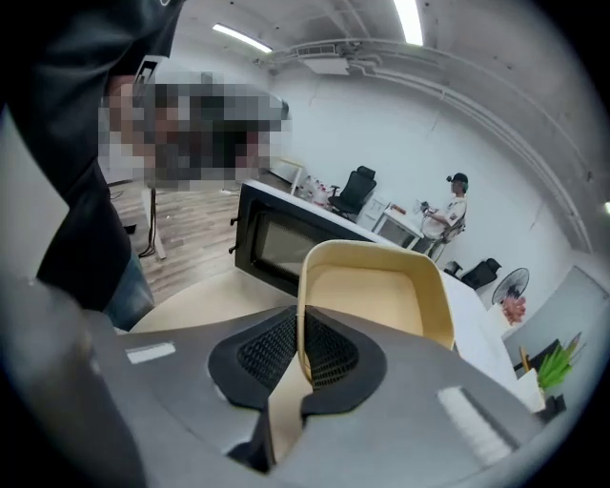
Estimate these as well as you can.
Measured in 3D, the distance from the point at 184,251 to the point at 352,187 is 2.85m.
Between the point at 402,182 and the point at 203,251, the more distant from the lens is the point at 402,182.
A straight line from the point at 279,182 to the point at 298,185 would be 0.56m long.
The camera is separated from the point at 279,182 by 3.63m.
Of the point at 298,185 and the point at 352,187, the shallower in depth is the point at 352,187.
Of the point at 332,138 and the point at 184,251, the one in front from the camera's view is the point at 184,251.
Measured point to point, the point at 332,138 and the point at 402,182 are 1.77m apart.
